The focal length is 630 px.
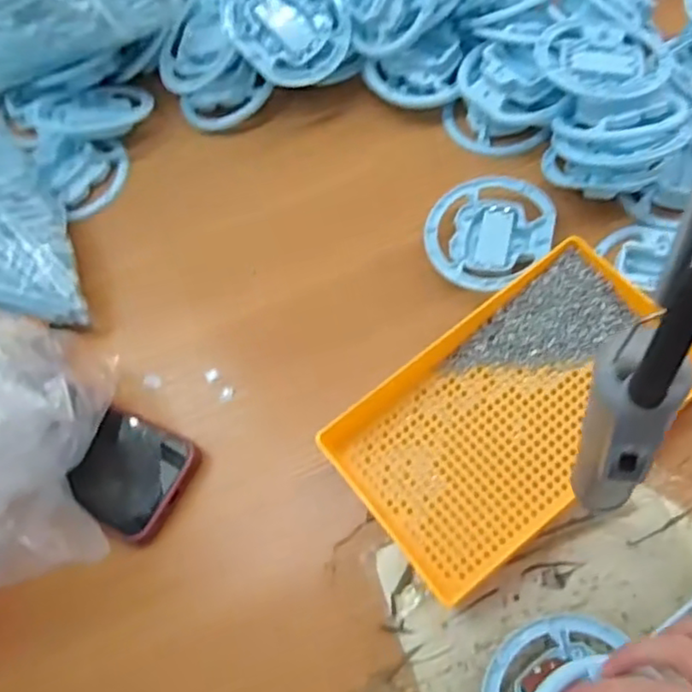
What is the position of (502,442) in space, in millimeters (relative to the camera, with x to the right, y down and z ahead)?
(114, 70, 428)

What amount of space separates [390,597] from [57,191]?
0.47 meters

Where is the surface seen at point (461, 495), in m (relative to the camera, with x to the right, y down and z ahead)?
(0.083, 0.104, 0.419)

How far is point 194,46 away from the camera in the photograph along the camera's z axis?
64.4 cm

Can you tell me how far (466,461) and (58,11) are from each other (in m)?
0.52

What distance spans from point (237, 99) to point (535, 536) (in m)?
0.48

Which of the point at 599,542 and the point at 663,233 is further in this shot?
the point at 663,233

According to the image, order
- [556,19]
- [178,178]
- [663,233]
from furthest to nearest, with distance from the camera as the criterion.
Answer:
[178,178] > [556,19] > [663,233]

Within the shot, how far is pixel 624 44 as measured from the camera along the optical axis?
0.51m

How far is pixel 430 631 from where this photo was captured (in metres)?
0.40

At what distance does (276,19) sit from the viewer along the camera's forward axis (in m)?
0.59

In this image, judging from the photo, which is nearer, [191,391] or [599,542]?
[599,542]

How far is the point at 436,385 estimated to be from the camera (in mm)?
462

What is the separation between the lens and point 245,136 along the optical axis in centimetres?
63.4

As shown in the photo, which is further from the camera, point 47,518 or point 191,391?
point 191,391

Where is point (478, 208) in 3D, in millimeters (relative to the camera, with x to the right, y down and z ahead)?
(115, -111, 521)

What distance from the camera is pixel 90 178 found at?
0.64 meters

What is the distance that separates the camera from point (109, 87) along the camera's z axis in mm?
685

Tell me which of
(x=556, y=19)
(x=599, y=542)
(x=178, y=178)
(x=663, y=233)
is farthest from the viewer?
(x=178, y=178)

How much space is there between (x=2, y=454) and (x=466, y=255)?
1.165ft

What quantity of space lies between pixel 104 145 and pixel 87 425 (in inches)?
11.86

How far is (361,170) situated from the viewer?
594mm

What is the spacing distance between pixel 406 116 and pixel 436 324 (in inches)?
7.75
